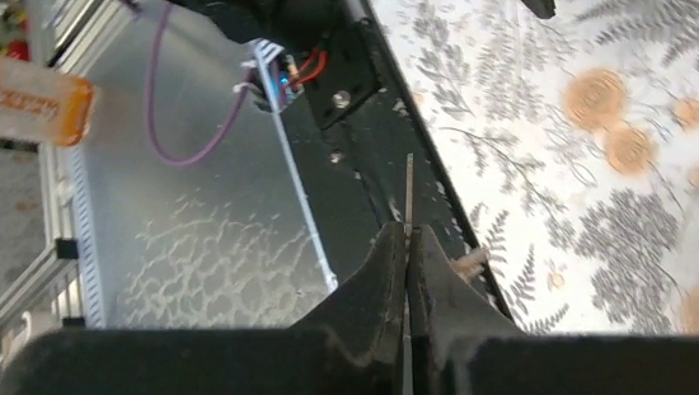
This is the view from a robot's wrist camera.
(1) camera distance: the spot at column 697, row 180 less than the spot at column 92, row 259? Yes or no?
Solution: Yes
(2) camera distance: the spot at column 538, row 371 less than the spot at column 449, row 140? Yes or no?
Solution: Yes
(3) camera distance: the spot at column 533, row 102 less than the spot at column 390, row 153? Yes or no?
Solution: Yes
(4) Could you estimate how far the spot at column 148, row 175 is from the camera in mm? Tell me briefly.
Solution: 660 millimetres from the camera.
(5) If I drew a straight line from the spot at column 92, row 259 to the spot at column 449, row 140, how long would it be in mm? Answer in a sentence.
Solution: My estimate is 515 millimetres.
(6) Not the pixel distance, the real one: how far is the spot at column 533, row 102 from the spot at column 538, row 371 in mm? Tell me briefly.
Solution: Close to 351 millimetres.
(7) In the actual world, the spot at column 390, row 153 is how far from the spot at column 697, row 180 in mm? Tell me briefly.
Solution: About 218 millimetres.
